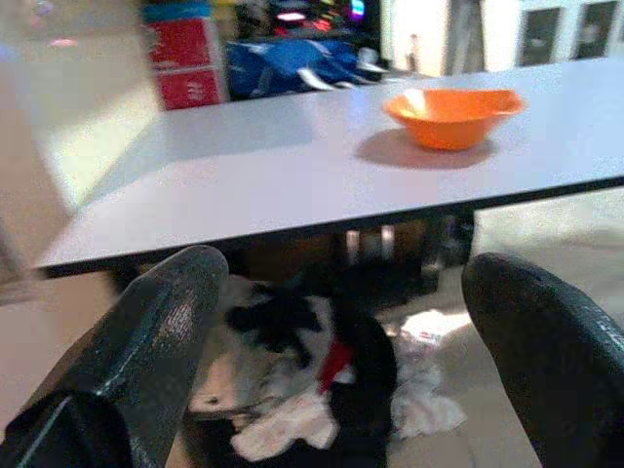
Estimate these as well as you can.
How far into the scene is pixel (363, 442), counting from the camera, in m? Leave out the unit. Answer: 0.843
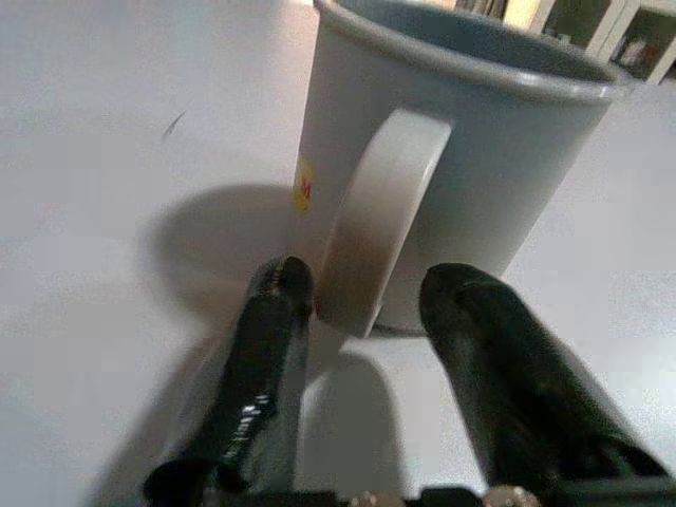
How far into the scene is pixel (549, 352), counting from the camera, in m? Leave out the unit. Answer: 0.066
